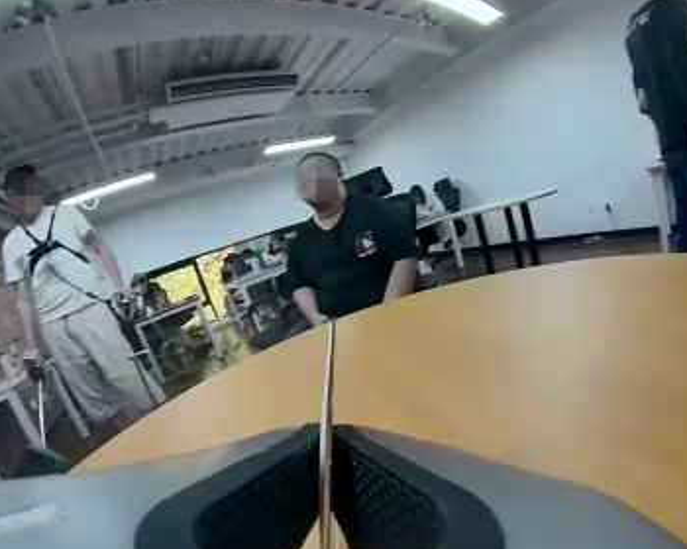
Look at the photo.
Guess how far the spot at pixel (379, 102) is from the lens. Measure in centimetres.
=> about 455.5 cm
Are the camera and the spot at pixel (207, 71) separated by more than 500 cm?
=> nope
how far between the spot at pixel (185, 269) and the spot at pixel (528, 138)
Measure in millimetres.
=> about 5418 mm
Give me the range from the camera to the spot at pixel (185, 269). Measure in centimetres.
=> about 469.4 cm
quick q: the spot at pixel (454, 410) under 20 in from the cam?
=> yep
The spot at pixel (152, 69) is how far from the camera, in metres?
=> about 2.288 m
